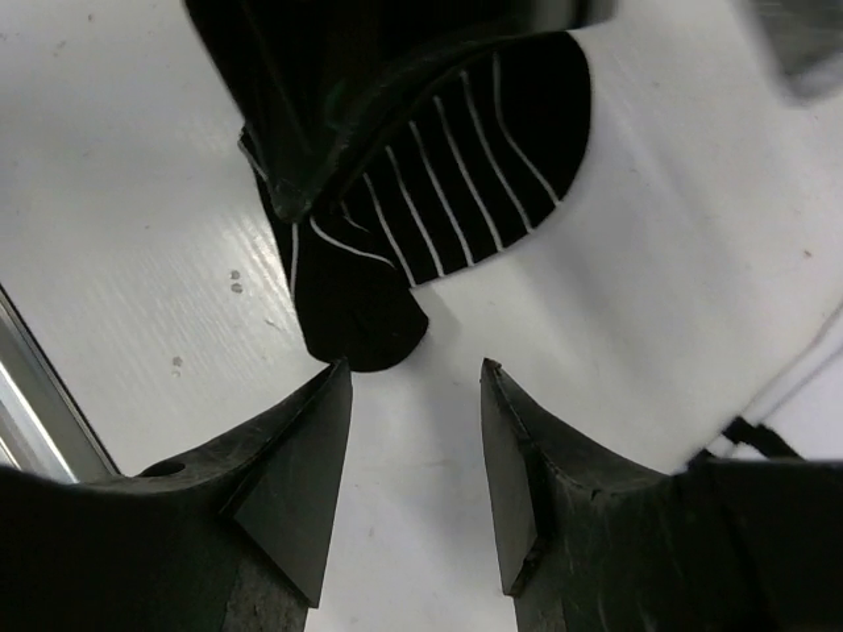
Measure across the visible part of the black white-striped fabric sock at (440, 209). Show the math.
Real size ≈ 12.3 cm
Opposite edges: (288, 276), (585, 146)
Apparent size = √((585 - 288)² + (276 - 146)²) = 324 px
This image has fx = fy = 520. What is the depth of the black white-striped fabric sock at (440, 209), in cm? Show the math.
Depth = focal length · real size / apparent size = 520 · 12.3 / 324 = 19.7 cm
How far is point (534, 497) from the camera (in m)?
0.071
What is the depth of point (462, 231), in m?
0.201
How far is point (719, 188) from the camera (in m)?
0.199
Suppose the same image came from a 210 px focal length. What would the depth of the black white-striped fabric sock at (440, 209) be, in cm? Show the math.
Depth = focal length · real size / apparent size = 210 · 12.3 / 324 = 8.0 cm
